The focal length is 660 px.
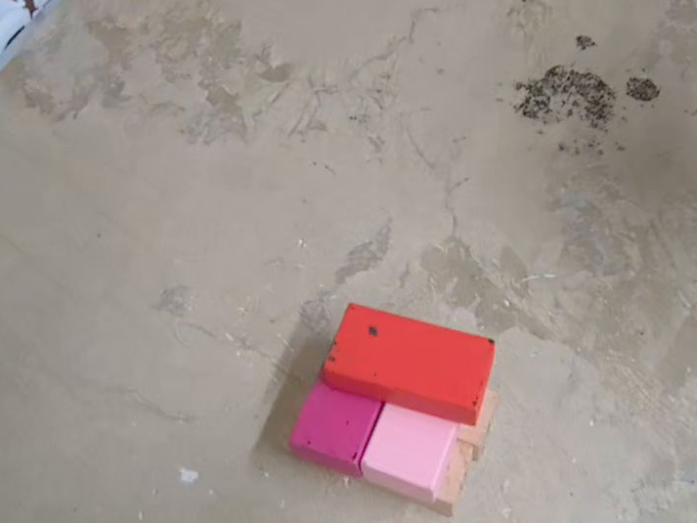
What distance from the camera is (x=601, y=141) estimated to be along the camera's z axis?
1.165ft

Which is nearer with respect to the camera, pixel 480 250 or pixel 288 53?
pixel 480 250

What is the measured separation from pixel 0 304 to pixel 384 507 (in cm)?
21.3

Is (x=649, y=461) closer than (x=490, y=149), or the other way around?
(x=649, y=461)

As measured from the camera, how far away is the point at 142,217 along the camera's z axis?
0.366 m

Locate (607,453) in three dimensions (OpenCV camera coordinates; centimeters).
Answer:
(10.8, 7.4, 25.5)

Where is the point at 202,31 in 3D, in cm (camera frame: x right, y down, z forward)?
(-8.6, -13.0, 45.1)

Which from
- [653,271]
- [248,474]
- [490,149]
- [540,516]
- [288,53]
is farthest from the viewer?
[288,53]

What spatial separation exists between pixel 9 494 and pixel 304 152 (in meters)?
0.209

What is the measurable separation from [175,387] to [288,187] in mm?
118

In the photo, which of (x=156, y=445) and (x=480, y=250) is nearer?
(x=156, y=445)

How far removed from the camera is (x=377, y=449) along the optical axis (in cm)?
23.9

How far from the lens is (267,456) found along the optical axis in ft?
0.908

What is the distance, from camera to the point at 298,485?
0.876 ft

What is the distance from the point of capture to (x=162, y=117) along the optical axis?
408 millimetres

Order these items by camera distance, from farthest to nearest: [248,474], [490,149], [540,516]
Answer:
[490,149]
[248,474]
[540,516]

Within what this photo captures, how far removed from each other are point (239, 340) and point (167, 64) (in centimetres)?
19.7

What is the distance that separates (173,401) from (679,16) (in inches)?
14.21

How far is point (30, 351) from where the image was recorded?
0.325 meters

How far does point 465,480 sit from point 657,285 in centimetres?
13.0

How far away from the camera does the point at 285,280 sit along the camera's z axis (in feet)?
1.080

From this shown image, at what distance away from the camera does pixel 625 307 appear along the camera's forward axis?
29.4cm

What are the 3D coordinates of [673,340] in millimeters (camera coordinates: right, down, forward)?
(148, 33, 280)
